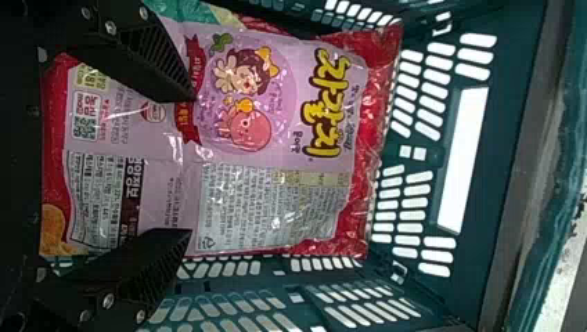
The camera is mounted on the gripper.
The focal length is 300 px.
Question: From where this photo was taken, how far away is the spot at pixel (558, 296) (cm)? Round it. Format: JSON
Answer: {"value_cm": 189}

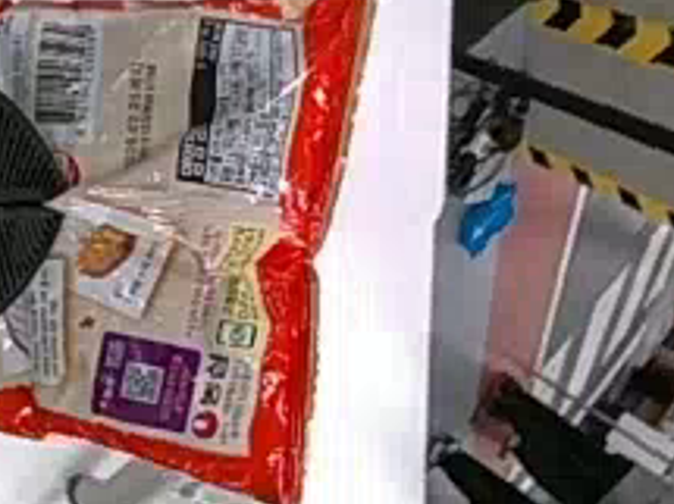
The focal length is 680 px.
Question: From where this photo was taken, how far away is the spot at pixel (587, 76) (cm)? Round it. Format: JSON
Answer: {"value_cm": 246}

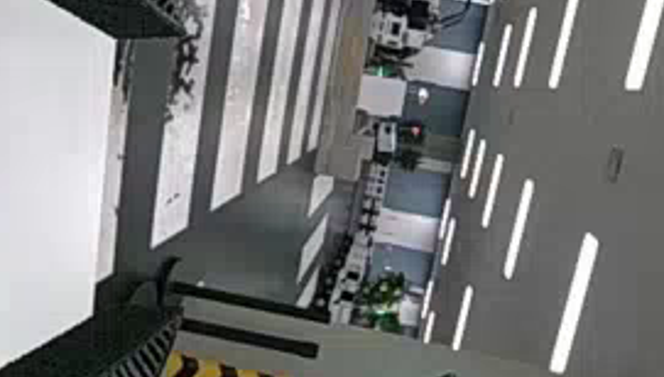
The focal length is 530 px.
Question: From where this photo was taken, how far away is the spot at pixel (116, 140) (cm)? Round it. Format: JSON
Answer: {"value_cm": 213}

